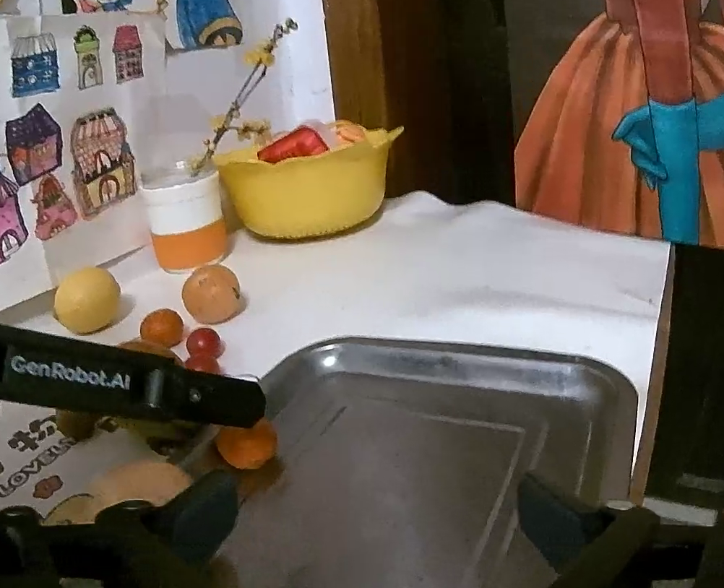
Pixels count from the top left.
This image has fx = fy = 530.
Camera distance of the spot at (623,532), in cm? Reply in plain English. The spot at (623,532) appears at a camera distance of 7.7 centimetres.
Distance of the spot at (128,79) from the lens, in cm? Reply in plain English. The estimated depth of the spot at (128,79) from the camera is 49.8 centimetres.
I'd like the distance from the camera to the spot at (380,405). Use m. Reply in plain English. The estimated depth of the spot at (380,405) from the camera is 0.291 metres.
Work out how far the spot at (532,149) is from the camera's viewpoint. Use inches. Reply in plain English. The spot at (532,149) has a depth from the camera of 31.6 inches.
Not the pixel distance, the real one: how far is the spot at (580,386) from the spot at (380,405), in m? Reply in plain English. A string stretched from the spot at (580,386) to the spot at (380,405) would measure 0.109 metres.
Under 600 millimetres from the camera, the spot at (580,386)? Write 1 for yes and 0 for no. 1
